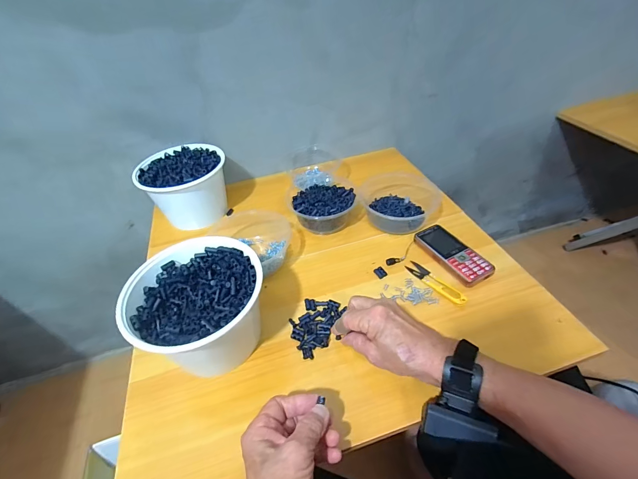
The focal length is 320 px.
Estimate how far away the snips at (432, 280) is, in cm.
49.6
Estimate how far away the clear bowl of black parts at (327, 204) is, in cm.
62.6
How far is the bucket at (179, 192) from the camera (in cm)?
65.7
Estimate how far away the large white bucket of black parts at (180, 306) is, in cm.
42.7
